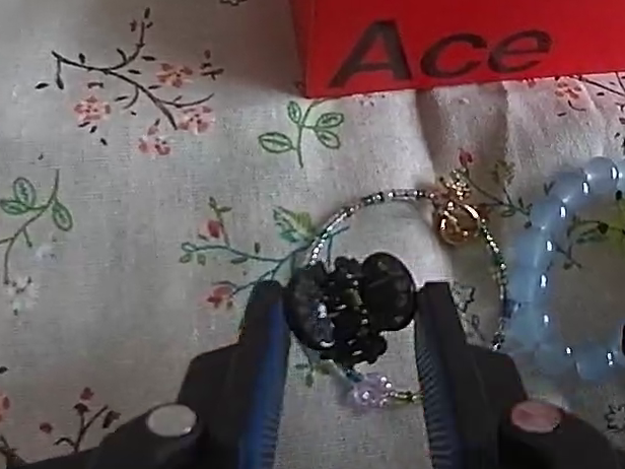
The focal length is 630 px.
**Question:** Hey, how wide's the dark charm @ (x=337, y=311)? Use inches.
**Answer:** Approximately 0.9 inches.

**Question:** The dark charm @ (x=337, y=311) and the red box @ (x=405, y=21): which one is nearer to the camera?
**Answer:** The dark charm.

